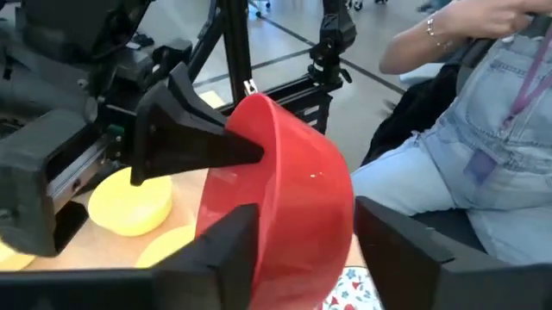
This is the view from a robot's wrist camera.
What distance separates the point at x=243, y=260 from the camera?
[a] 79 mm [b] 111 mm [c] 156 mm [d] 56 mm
[a] 79 mm

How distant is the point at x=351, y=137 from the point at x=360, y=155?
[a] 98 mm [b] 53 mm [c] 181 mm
[c] 181 mm

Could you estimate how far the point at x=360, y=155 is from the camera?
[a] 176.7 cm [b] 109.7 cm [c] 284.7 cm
[a] 176.7 cm

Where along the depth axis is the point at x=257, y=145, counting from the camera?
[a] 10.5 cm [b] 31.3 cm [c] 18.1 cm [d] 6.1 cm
[c] 18.1 cm

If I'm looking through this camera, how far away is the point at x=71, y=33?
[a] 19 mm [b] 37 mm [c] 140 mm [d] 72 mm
[c] 140 mm

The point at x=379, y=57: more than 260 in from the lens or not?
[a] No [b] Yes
[a] No

